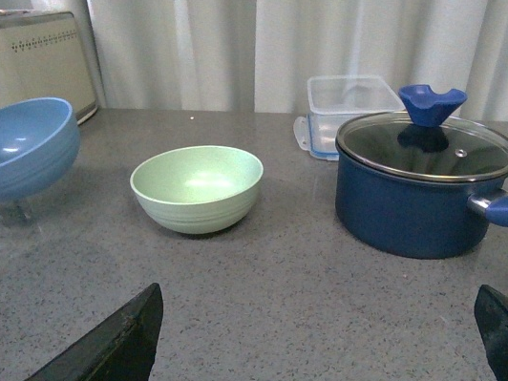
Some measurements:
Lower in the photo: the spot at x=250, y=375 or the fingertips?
the spot at x=250, y=375
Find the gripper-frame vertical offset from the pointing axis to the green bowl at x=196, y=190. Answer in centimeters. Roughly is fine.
down: 13 centimeters
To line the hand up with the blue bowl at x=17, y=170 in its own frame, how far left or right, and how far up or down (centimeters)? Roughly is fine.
left: 24 centimeters / down: 7 centimeters
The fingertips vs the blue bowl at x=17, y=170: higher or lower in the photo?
lower
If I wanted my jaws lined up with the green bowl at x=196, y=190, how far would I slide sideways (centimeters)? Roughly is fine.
left: 11 centimeters
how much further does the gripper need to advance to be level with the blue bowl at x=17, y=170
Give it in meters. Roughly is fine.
roughly 0.23 meters
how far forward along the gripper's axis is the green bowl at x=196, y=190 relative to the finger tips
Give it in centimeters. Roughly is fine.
roughly 31 centimeters
